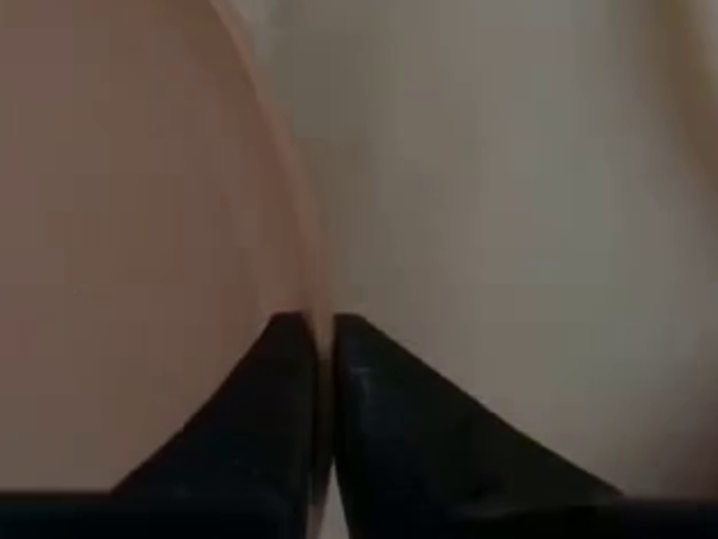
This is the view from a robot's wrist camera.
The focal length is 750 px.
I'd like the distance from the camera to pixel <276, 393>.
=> 7.9 centimeters
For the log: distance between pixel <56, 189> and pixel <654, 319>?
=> 12.6 centimeters
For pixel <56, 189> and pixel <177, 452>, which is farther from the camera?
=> pixel <56, 189>
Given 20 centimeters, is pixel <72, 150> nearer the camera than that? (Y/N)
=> Y
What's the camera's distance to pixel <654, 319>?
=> 16.9 centimeters
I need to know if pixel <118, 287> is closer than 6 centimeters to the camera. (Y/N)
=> N
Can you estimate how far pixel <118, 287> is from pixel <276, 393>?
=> 5.7 centimeters
